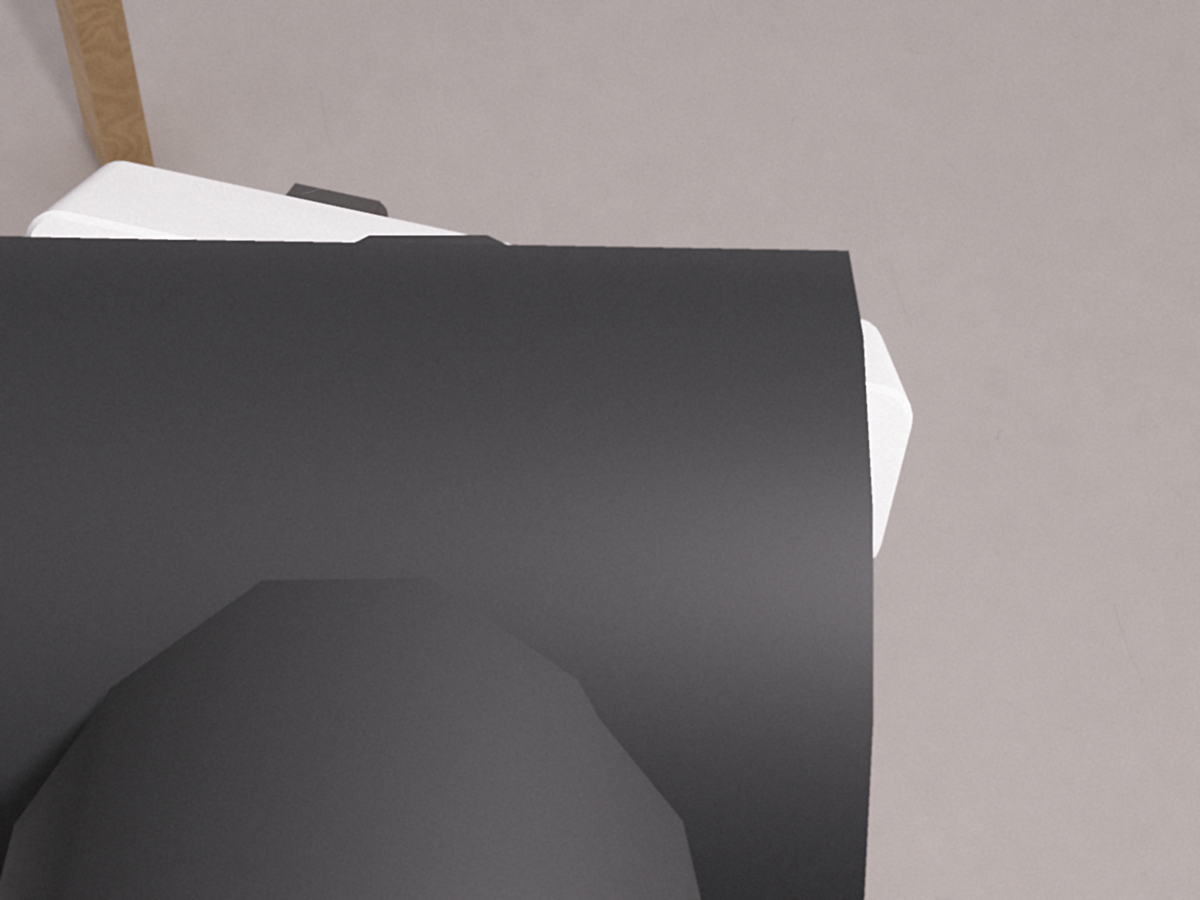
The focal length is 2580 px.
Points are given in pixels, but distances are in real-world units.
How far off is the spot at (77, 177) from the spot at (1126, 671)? About 0.98 meters
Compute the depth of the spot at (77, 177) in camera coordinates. About 2.23 meters
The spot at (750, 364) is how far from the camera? About 0.27 meters
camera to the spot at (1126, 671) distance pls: About 1.95 meters
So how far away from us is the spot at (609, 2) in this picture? About 2.36 meters
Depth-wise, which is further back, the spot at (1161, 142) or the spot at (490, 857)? The spot at (1161, 142)
